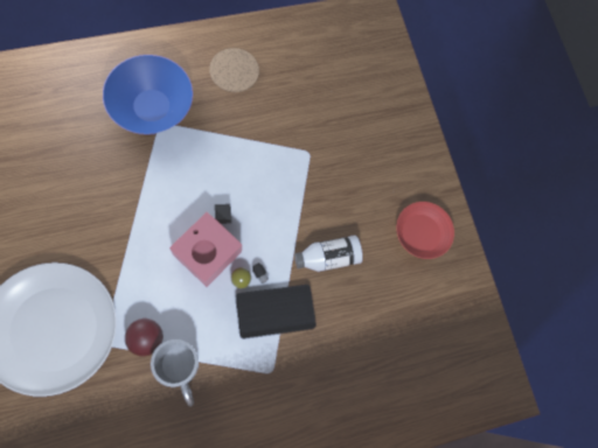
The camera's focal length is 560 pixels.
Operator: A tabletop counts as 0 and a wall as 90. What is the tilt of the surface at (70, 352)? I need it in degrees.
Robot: Around 0°
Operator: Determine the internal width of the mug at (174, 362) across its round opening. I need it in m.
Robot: Around 0.068 m
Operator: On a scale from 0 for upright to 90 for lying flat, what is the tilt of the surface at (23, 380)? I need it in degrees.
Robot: Around 59°
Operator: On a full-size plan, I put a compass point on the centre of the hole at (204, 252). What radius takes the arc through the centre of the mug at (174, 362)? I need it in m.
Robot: Around 0.199 m
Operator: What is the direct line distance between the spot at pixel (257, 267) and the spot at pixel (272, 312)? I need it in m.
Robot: Around 0.089 m
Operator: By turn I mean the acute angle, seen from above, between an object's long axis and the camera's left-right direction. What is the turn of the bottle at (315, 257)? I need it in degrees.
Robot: Around 12°
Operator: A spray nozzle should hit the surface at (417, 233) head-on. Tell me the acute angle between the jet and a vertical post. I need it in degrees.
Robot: Around 0°
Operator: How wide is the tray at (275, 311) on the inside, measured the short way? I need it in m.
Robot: Around 0.081 m
